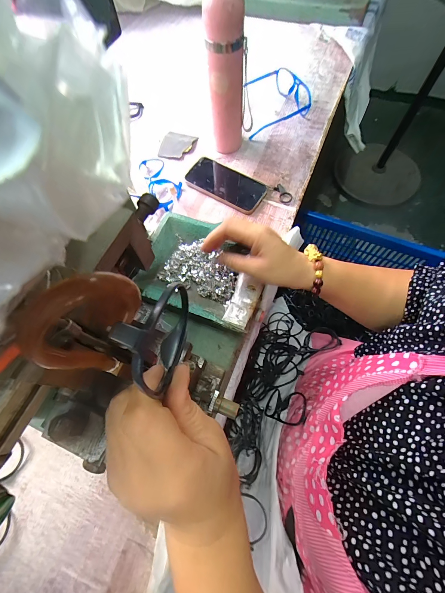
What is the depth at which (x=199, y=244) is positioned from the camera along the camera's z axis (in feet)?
1.366

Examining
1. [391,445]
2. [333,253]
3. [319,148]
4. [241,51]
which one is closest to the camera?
[391,445]

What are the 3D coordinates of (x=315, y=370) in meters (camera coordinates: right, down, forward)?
(0.170, 0.136, 0.488)

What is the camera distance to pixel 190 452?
14.0 cm

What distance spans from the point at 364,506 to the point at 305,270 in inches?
9.10

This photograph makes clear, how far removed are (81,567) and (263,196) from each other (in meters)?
0.609

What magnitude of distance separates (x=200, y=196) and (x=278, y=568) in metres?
0.594

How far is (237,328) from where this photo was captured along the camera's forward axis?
35.4cm

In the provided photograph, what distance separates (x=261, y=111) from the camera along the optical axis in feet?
2.140

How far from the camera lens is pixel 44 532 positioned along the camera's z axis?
13.19 inches

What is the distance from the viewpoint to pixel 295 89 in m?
0.605

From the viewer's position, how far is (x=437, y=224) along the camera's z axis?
4.508ft

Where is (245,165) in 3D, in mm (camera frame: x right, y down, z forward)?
(47, -276, 560)

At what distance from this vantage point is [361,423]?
26.0 centimetres

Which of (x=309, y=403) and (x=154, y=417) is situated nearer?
(x=154, y=417)

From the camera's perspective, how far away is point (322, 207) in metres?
1.458

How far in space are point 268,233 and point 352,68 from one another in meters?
0.685

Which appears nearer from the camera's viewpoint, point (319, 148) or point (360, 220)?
point (319, 148)

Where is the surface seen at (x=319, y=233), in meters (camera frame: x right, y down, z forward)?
(0.358, -0.230, 0.981)

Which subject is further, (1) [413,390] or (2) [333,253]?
(2) [333,253]

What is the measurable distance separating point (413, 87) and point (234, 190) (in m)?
2.156

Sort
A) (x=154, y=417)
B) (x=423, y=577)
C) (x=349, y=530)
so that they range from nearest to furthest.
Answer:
(x=154, y=417) → (x=423, y=577) → (x=349, y=530)

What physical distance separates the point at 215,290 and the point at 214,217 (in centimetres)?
19.8
